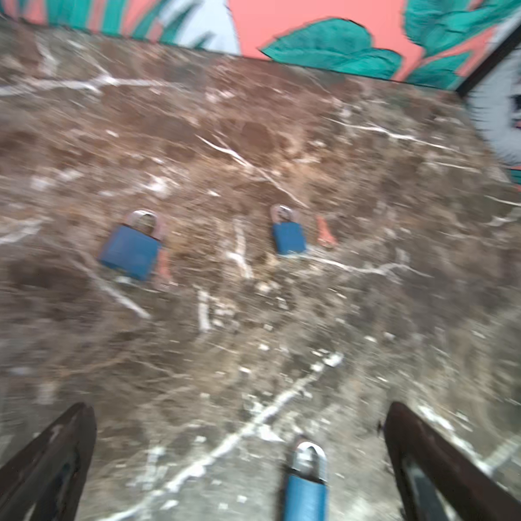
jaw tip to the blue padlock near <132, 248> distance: 8.6 inches
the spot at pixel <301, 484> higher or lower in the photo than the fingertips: lower
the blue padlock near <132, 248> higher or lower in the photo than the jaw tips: higher
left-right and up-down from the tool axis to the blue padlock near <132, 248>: left 3.9 inches and down 1.4 inches
